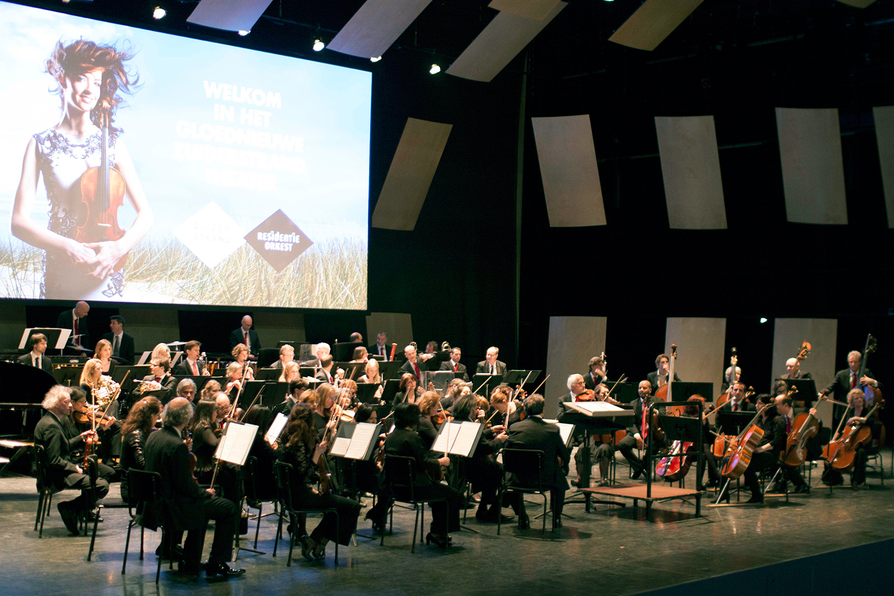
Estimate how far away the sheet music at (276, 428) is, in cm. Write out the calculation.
Edges: (285, 415), (269, 443)
Actual span ~ 22.5 cm
Span in pixels = sqrt((285 - 269)**2 + (443 - 415)**2) = 32 px
Focal length ~ 890 px
Distance = focal length * actual span / span in pixels = 890 * 22.5 / 32 = 625.8 cm
